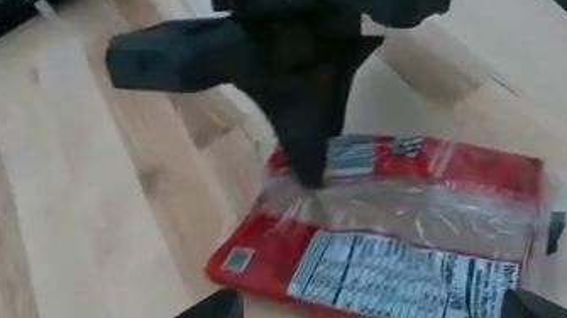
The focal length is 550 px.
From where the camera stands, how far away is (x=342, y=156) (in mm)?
310

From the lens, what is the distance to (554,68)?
0.982ft

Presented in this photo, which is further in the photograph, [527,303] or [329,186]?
[329,186]

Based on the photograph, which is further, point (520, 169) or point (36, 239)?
point (36, 239)

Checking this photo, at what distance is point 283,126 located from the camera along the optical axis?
283 millimetres

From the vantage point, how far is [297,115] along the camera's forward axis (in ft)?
0.92

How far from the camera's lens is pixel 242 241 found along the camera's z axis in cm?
30.1

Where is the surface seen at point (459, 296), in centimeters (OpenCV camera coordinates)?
(8.0, 6.3, 23.9)

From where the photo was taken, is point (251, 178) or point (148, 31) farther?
point (251, 178)

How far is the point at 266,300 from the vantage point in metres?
0.28

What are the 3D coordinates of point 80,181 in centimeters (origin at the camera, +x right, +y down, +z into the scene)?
(-13.9, 1.7, 38.7)

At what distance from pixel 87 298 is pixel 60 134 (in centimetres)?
15.5

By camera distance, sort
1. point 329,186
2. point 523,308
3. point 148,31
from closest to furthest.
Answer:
point 523,308, point 148,31, point 329,186

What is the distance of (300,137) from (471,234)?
0.324 feet

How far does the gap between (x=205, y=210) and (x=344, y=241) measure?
0.308 feet

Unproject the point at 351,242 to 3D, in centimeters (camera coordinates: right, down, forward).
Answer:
(3.5, 4.3, 27.6)

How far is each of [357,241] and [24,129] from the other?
0.30 meters

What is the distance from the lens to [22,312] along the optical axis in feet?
1.09

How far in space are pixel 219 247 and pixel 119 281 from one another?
6.4 centimetres

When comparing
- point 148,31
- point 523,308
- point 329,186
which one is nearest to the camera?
point 523,308

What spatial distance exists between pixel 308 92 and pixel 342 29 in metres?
0.03

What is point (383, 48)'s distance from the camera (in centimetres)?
35.6

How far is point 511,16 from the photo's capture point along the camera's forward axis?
0.33 m
